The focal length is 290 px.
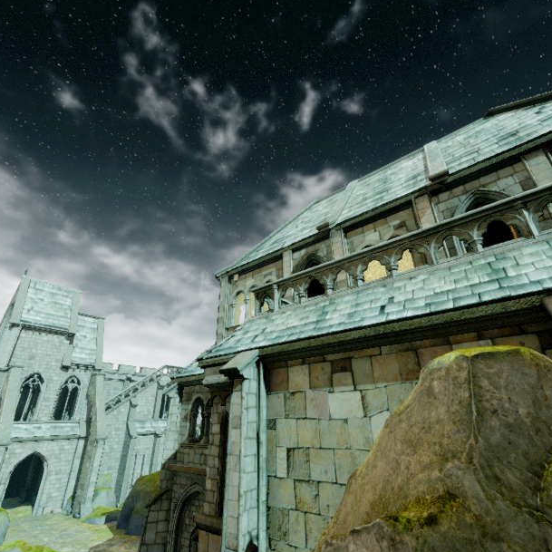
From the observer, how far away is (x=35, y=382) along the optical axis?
2770 centimetres

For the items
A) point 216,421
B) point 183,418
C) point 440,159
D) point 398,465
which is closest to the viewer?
point 398,465

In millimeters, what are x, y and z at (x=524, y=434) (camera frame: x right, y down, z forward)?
(2415, 1542, 2781)

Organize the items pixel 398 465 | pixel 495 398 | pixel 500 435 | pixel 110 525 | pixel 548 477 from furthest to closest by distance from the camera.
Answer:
pixel 110 525 → pixel 398 465 → pixel 495 398 → pixel 500 435 → pixel 548 477

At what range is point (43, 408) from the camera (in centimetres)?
2750

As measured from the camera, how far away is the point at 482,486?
8.60ft

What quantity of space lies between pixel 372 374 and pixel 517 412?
352cm

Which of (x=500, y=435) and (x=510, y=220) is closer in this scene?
(x=500, y=435)

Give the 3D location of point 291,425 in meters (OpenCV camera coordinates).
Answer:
(0.38, 3.70, 7.12)

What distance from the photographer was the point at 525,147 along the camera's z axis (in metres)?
8.67

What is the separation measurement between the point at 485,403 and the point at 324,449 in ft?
14.4

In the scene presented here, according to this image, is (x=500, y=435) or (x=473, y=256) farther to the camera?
(x=473, y=256)

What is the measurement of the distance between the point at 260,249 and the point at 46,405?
27.4 m

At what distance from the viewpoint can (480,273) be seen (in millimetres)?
5981

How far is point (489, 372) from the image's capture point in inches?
125

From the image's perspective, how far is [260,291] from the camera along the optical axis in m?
10.7

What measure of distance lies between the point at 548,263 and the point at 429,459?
450 cm

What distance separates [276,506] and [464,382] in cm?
577

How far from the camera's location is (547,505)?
94.0 inches

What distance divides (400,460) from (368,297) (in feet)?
14.5

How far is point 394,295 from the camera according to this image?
6.97 meters

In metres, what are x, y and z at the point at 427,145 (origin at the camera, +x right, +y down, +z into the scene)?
(8.05, -6.93, 15.42)

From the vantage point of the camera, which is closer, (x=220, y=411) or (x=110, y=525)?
(x=220, y=411)
